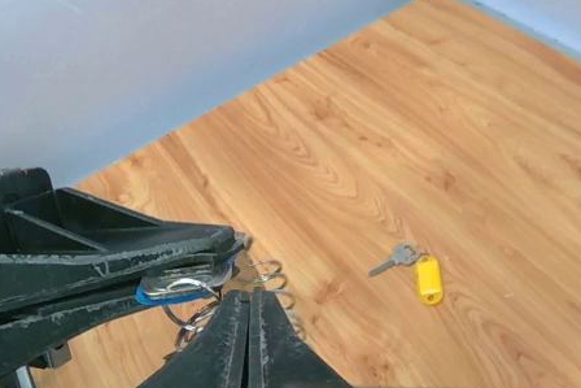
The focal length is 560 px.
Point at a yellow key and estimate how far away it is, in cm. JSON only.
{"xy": [427, 273], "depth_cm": 51.3}
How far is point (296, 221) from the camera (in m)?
0.594
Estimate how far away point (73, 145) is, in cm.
72.6
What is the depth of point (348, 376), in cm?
47.8
